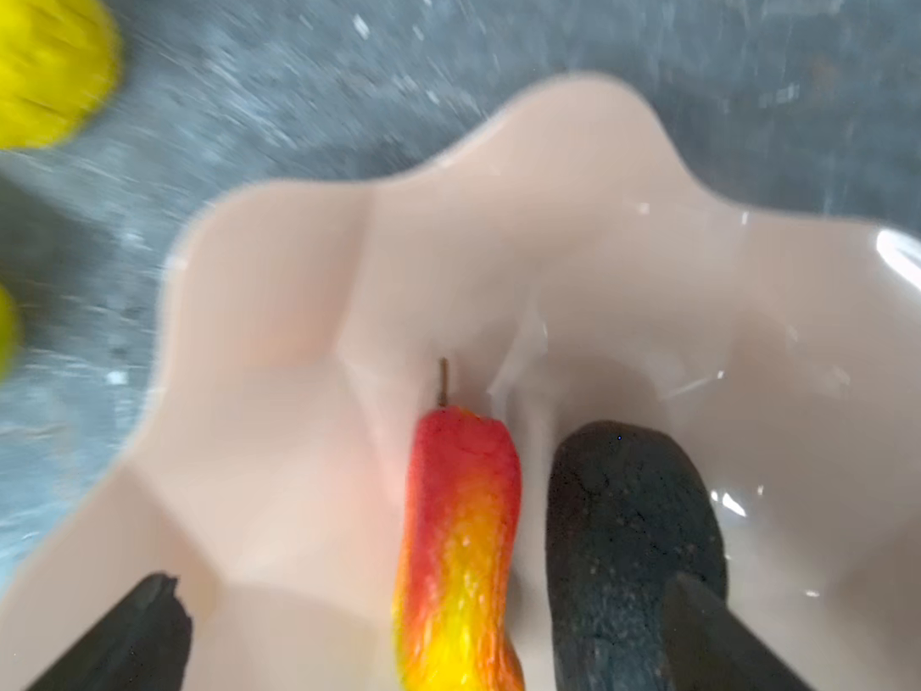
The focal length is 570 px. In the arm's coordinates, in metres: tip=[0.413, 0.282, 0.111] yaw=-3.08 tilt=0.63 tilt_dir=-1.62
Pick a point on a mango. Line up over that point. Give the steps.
Mango: pixel (460, 561)
Where the gripper would land: (411, 507)
Offset right in the picture ~ 0.013 m
Offset up in the picture ~ -0.012 m
Picture right, in the arm's axes = (cos(yaw), sin(yaw)) = (cos(-3.08), sin(-3.08)) = (-0.998, -0.062)
Picture up, in the arm's axes = (-sin(yaw), cos(yaw)) = (0.062, -0.998)
Move = offset right * picture right + offset up * picture up = 0.013 * (-0.998, -0.062) + (-0.012) * (0.062, -0.998) = (-0.014, 0.011) m
New position = tip + move = (0.413, 0.282) + (-0.014, 0.011) = (0.399, 0.293) m
Distance to move = sqrt((-0.014)**2 + 0.011**2) = 0.018 m
Already lined up (within 0.02 m)? 0.018 < 0.02, so yes
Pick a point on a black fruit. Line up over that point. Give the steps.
Black fruit: pixel (622, 561)
Where the gripper would land: (411, 507)
Offset right in the picture ~ 0.053 m
Offset up in the picture ~ -0.010 m
Picture right, in the arm's axes = (cos(yaw), sin(yaw)) = (cos(-3.08), sin(-3.08)) = (-0.998, -0.062)
Picture up, in the arm's axes = (-sin(yaw), cos(yaw)) = (0.062, -0.998)
Move = offset right * picture right + offset up * picture up = 0.053 * (-0.998, -0.062) + (-0.010) * (0.062, -0.998) = (-0.054, 0.007) m
New position = tip + move = (0.413, 0.282) + (-0.054, 0.007) = (0.359, 0.289) m
Distance to move = sqrt((-0.054)**2 + 0.007**2) = 0.054 m
Already lined up (within 0.02 m)? 0.054 >= 0.02, so no
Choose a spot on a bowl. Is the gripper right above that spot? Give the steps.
Bowl: pixel (836, 386)
Where the gripper would land: (411, 507)
Offset right in the picture ~ 0.121 m
Offset up in the picture ~ 0.031 m
Picture right, in the arm's axes = (cos(yaw), sin(yaw)) = (cos(-3.08), sin(-3.08)) = (-0.998, -0.062)
Picture up, in the arm's axes = (-sin(yaw), cos(yaw)) = (0.062, -0.998)
Move = offset right * picture right + offset up * picture up = 0.121 * (-0.998, -0.062) + 0.031 * (0.062, -0.998) = (-0.119, -0.038) m
New position = tip + move = (0.413, 0.282) + (-0.119, -0.038) = (0.294, 0.244) m
Distance to move = sqrt((-0.119)**2 + (-0.038)**2) = 0.125 m
Lined up (within 0.02 m)? 0.125 >= 0.02, so no
